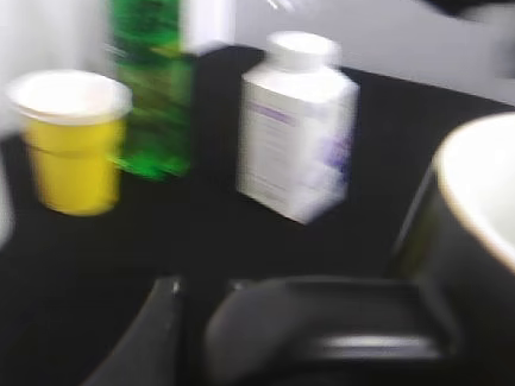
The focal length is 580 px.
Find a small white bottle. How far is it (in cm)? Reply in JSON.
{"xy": [300, 101], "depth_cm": 37.7}
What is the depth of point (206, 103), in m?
0.599
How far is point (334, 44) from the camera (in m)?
0.716
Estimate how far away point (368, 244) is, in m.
0.393
